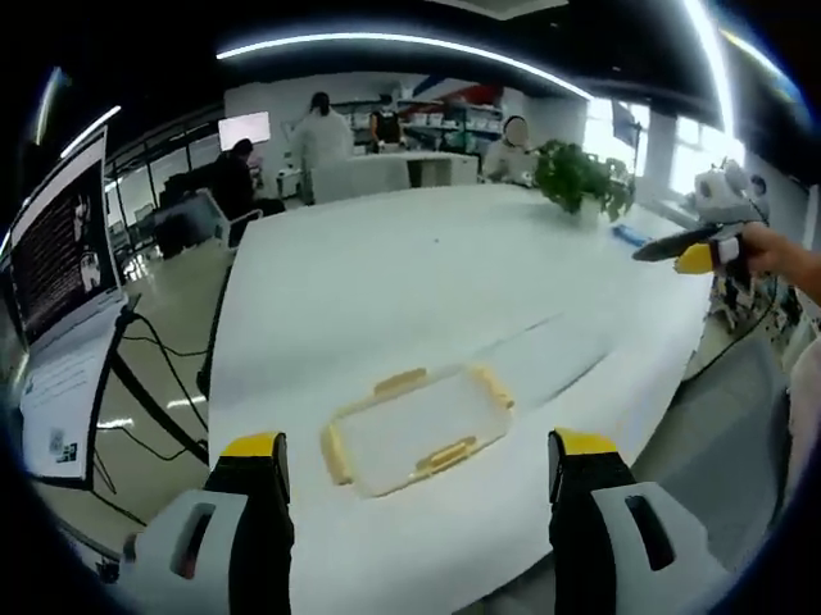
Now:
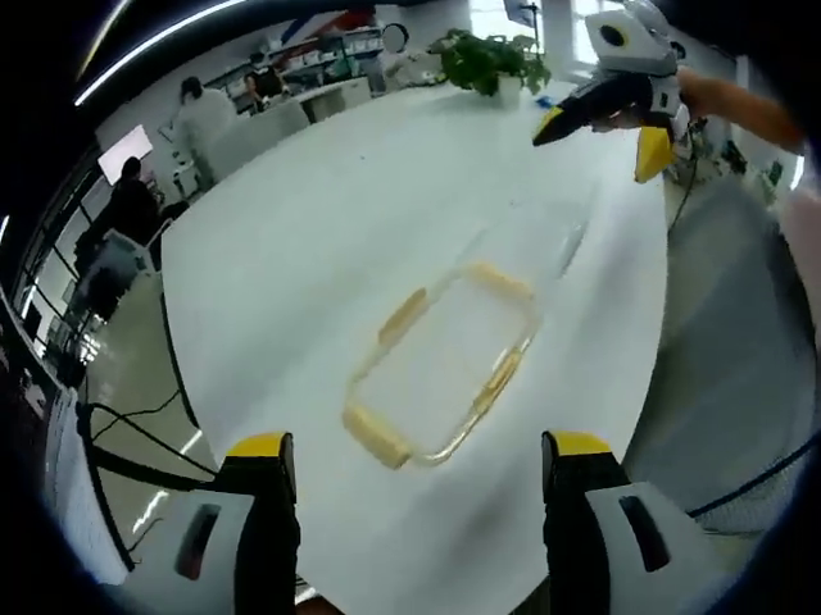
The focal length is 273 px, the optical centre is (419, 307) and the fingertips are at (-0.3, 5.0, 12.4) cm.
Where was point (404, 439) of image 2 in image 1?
[354, 468]
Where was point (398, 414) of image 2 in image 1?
[360, 450]
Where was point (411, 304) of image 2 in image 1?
[408, 377]
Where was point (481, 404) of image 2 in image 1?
[423, 469]
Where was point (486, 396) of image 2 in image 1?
[428, 466]
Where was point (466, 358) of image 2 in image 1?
[431, 432]
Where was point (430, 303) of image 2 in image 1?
[428, 382]
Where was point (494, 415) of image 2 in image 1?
[433, 483]
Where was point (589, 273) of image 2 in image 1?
[579, 404]
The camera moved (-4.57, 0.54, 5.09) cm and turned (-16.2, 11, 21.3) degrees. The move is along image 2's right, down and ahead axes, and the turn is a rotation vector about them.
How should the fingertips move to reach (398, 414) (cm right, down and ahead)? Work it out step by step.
Same point in image 1: (360, 450)
Lens distortion: large, but it has little effect on this depth
Without the rotation = (360, 450) rotated by (16.2, -11, -21.3) degrees = (353, 387)
Shift in x = 353 − 398 = -45 px
Pixels from centre = 353 − 419 = -66 px
Depth = (focal length × move right − pixels from centre × move ahead) / shift = (273 × (-4.57) − (-66) × 5.09) / (-45) = (-1247.61 − (-335.94)) / (-45) = -911.67 / (-45) = 20.3 cm
Right of the camera ≈ -1.6 cm
Down from the camera ≈ 8.4 cm
Offset = (right, down, depth) − fingertips = (-1.6, 8.4, 20.3) − (-0.3, 5.0, 12.4) = (-1.3, 3.4, 7.9) cm
Would the fingertips close on that exact spot? no
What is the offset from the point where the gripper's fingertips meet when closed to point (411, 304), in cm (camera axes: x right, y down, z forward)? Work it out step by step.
Same point in image 1: (408, 377)
Lens distortion: small
Without the rotation = (408, 377) rotated by (16.2, -11, -21.3) degrees = (369, 309)
Shift in x = 369 − 411 = -42 px
Pixels from centre = 369 − 419 = -50 px
Depth = (focal length × move right − pixels from centre × move ahead) / shift = (273 × (-4.57) − (-50) × 5.09) / (-42) = (-1247.61 − (-254.5)) / (-42) = -993.11 / (-42) = 23.6 cm
Right of the camera = (x − centre x) × depth / focal length = (411 − 419) × 23.6 / 273 = -0.7 cm
Down from the camera = (y − centre y) × depth / focal length = (304 − 307) × 23.6 / 273 = -0.3 cm
Offset = (right, down, depth) − fingertips = (-0.7, -0.3, 23.6) − (-0.3, 5.0, 12.4) = (-0.4, -5.3, 11.2) cm
Would the fingertips close on that exact spot? no
